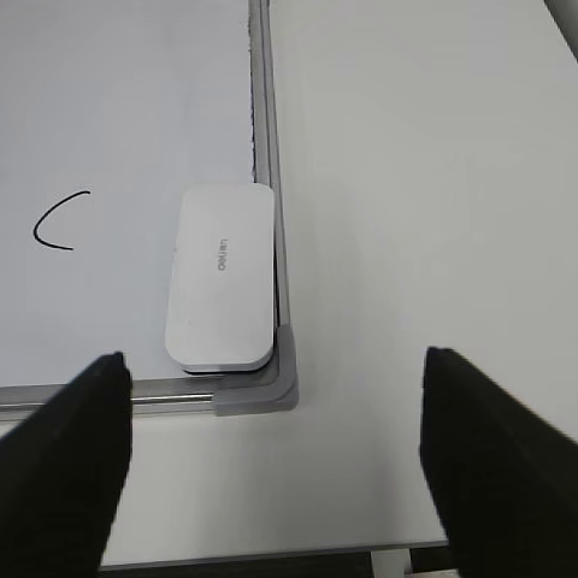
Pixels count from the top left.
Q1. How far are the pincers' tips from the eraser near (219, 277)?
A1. 23.6 cm.

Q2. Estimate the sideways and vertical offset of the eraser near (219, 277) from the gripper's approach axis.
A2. Left by 2.9 cm and down by 7.9 cm.

